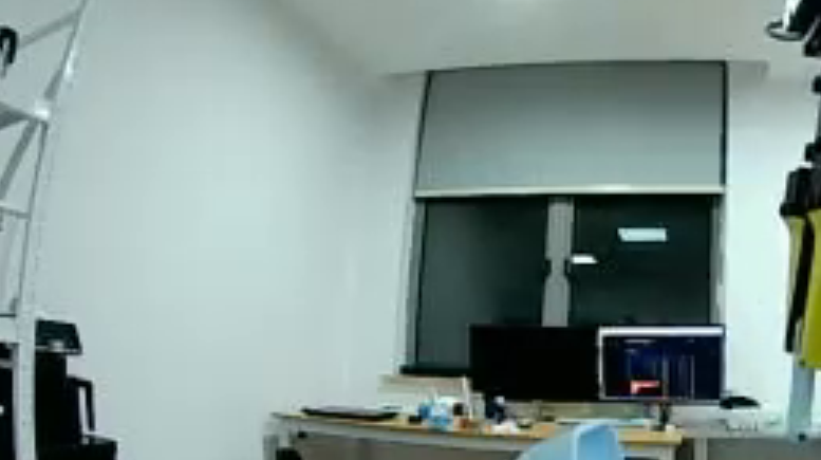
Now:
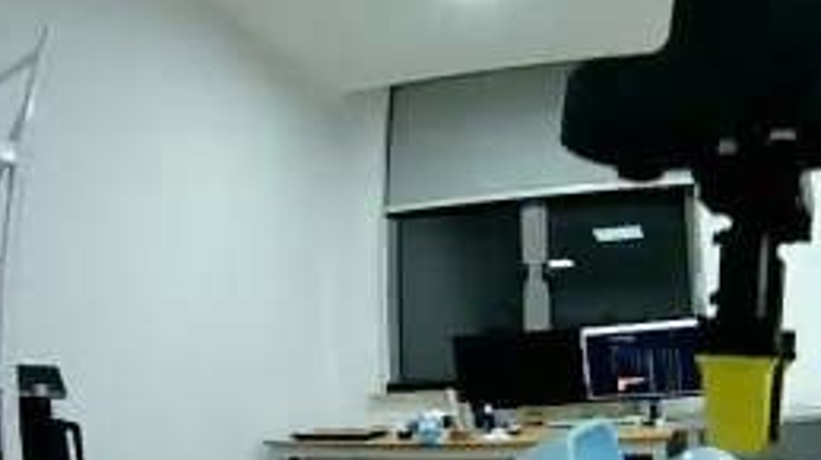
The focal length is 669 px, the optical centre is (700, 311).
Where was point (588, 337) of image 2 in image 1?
[605, 337]
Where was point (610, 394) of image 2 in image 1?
[622, 396]
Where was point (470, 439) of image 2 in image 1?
[480, 429]
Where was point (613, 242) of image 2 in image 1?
[637, 243]
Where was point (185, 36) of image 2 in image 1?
[226, 6]
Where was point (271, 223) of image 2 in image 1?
[298, 199]
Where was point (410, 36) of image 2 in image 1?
[450, 24]
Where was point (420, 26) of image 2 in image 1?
[460, 15]
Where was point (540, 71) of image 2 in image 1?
[579, 69]
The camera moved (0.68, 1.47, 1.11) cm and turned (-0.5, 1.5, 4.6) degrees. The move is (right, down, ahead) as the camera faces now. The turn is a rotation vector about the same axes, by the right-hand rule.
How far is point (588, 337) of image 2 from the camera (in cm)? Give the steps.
Match in image 1: (605, 337)
Lens distortion: small
Without the rotation = (605, 337) rotated by (0.5, -1.5, -4.6) degrees = (589, 340)
Shift in y = 340 - 337 = 3 px, too small to triangulate
Estimated depth ≈ 286.0 cm
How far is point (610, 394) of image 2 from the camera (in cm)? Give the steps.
Match in image 1: (622, 396)
Lens distortion: small
Without the rotation = (622, 396) rotated by (0.5, -1.5, -4.6) degrees = (611, 397)
Shift in y = 397 - 394 = 3 px, too small to triangulate
Estimated depth ≈ 283.0 cm
